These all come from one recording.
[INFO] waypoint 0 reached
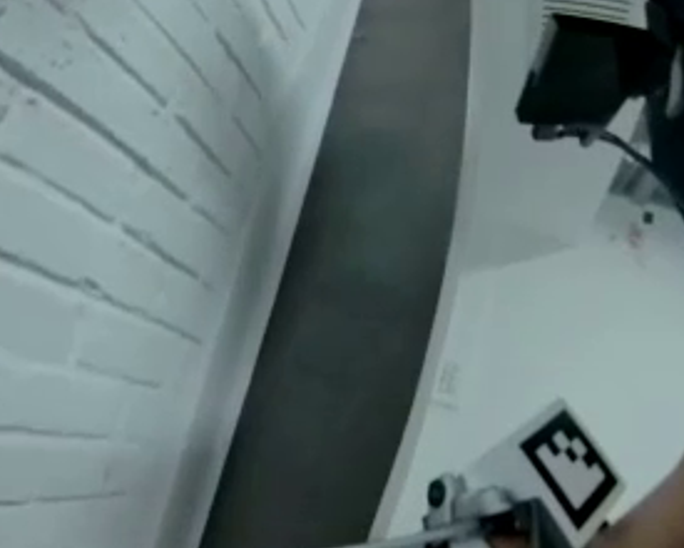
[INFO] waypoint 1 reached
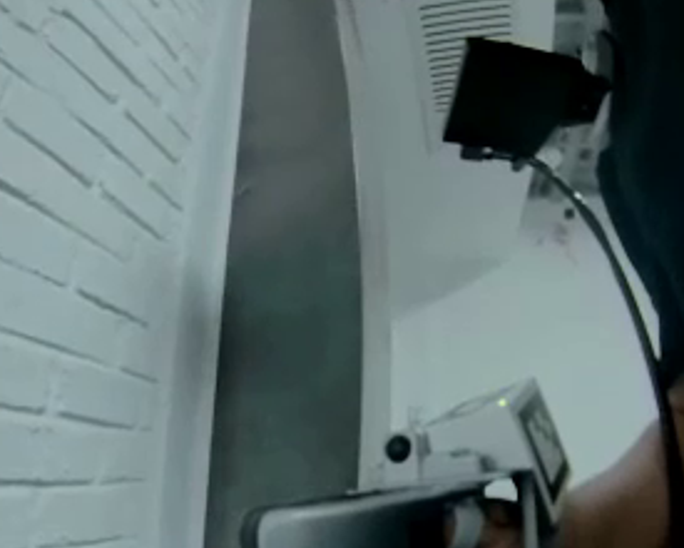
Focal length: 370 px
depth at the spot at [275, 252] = 55.0 centimetres
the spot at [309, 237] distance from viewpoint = 54.7 centimetres
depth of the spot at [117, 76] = 41.4 centimetres
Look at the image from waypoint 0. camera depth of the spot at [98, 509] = 24.7 centimetres
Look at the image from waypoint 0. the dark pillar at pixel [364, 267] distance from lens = 49.4 centimetres
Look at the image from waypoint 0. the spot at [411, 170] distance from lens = 54.3 centimetres
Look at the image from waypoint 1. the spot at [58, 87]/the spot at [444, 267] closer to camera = the spot at [58, 87]
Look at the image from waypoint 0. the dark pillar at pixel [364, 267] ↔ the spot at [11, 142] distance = 39.1 centimetres
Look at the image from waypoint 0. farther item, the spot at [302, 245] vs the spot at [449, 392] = the spot at [449, 392]
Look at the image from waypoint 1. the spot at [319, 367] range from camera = 46.0 centimetres
